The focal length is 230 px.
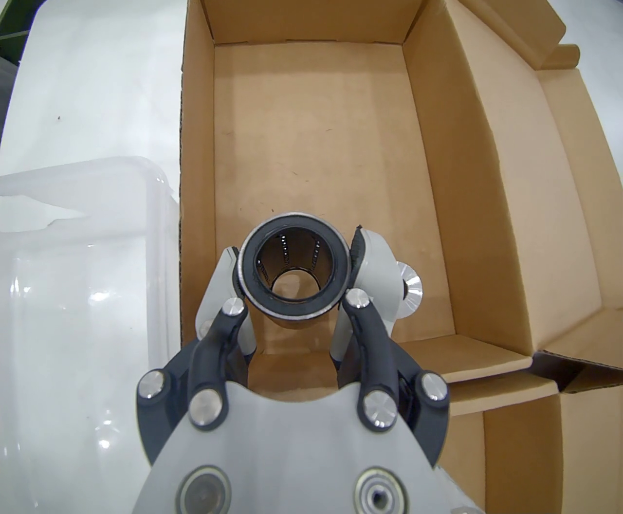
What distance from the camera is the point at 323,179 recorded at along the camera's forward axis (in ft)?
0.696

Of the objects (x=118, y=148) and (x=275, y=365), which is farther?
(x=118, y=148)

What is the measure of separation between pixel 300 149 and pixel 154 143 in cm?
13.7

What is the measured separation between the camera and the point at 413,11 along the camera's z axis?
20.7cm

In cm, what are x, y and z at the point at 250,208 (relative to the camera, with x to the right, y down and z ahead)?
(-4.7, -3.5, 20.4)

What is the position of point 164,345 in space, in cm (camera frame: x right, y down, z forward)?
(-6.0, 4.2, 9.7)

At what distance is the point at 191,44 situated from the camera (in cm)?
16.4

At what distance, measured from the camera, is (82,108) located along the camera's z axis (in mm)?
215

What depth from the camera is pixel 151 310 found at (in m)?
0.099

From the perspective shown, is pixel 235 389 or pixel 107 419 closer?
pixel 235 389

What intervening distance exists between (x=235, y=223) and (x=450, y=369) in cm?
18.7

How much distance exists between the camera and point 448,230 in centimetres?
20.0

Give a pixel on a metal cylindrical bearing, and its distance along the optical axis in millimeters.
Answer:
[297,309], 106 millimeters

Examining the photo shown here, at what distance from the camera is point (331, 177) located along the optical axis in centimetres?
21.3

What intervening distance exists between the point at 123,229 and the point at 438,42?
1.029ft

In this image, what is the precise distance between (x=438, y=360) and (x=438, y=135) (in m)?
0.188

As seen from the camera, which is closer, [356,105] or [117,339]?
[117,339]

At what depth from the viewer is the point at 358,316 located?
8.4 centimetres
